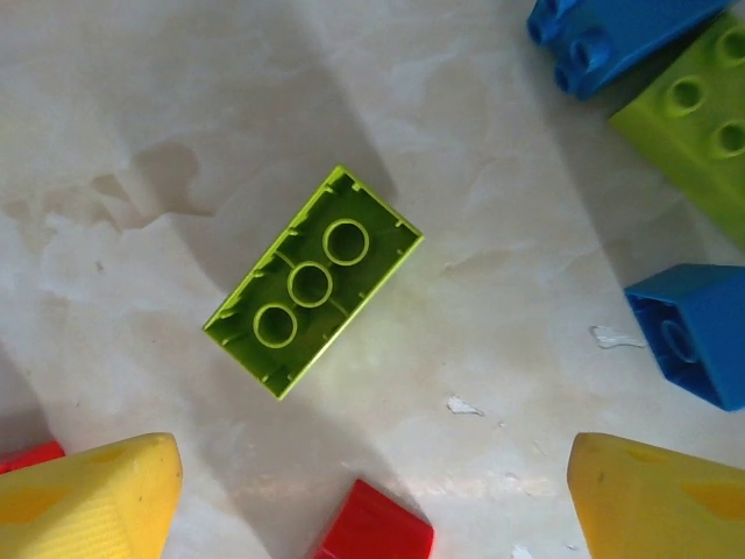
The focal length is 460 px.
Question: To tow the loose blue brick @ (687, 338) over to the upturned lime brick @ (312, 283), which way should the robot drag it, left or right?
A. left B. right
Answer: A.

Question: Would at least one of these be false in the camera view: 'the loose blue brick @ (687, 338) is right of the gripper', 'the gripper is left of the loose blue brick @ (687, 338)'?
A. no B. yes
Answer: A.

